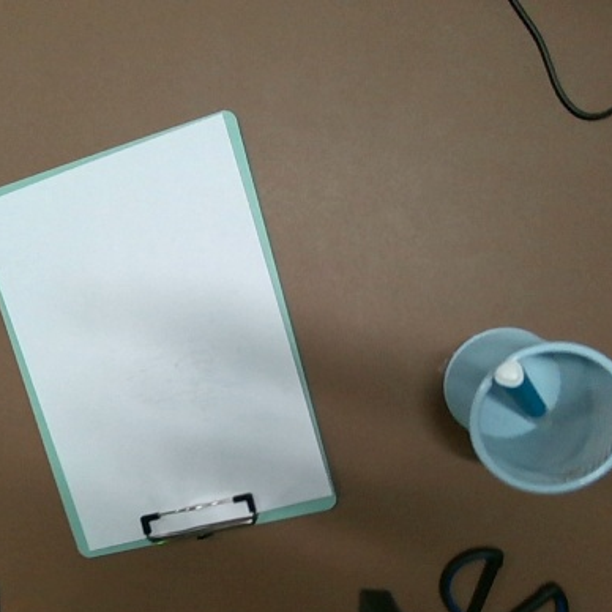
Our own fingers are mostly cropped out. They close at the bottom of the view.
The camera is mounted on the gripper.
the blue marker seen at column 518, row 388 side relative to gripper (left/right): Right
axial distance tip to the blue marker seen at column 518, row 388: 7in
